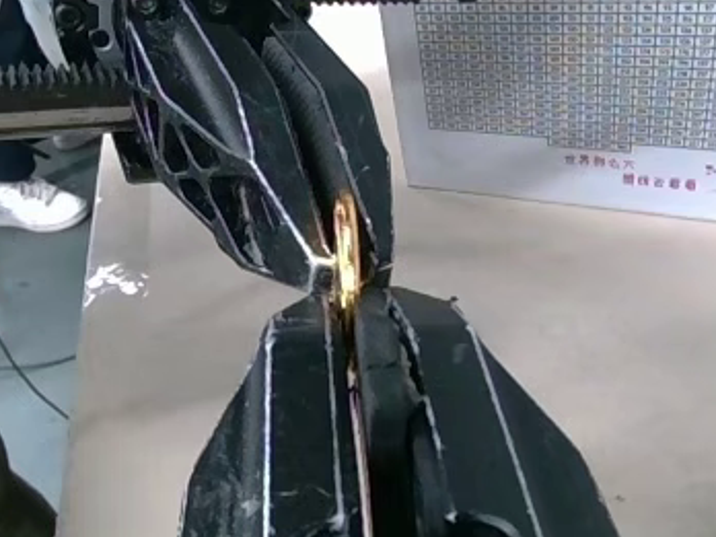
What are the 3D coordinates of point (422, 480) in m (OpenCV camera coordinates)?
(0.005, 0.017, 0.066)

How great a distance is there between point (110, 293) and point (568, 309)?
0.676 ft

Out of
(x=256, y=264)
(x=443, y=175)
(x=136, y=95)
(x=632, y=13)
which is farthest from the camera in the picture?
(x=443, y=175)

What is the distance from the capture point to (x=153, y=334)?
34.9cm

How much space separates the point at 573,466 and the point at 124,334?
309 millimetres

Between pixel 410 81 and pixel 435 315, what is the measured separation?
296mm

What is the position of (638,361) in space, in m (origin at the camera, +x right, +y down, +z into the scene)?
(0.100, 0.033, 0.301)

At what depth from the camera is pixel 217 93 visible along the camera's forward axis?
11.9cm

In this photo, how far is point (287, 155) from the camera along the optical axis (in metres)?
0.110

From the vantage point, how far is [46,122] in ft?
0.497

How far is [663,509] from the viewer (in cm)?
25.2

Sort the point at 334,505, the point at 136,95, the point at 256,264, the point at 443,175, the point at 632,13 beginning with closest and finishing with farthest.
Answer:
the point at 334,505
the point at 256,264
the point at 136,95
the point at 632,13
the point at 443,175

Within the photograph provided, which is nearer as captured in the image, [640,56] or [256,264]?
[256,264]

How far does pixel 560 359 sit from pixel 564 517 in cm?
25.1

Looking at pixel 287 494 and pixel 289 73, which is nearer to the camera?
pixel 287 494

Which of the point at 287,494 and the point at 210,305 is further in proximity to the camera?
the point at 210,305

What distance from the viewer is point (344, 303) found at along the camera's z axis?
0.100 metres

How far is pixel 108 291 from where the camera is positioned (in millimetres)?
378

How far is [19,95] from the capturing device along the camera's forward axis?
5.81 inches

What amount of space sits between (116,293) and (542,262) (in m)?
0.193

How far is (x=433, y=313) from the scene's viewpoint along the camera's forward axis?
85 millimetres

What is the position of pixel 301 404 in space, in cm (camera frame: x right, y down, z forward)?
(-0.5, 1.2, 7.1)

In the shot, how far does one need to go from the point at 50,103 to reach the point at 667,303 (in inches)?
9.74
